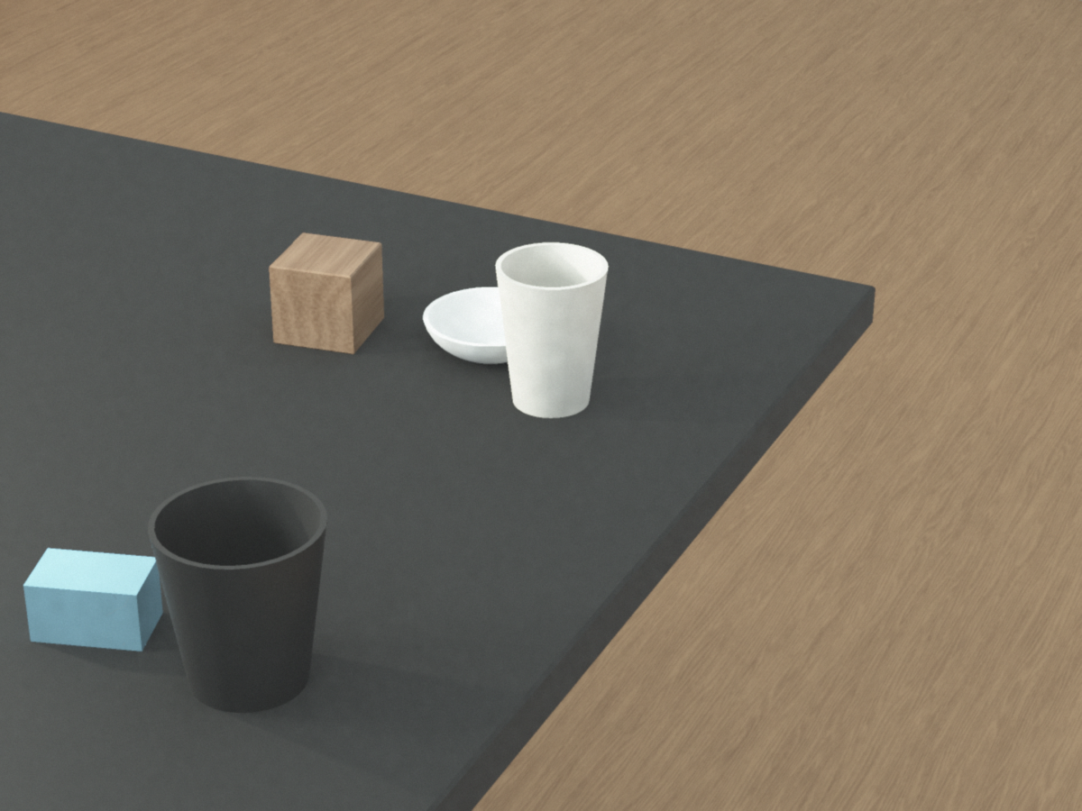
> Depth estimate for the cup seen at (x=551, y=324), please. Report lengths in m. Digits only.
1.29
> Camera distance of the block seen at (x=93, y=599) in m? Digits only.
1.10
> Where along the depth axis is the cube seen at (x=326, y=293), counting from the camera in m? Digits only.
1.39
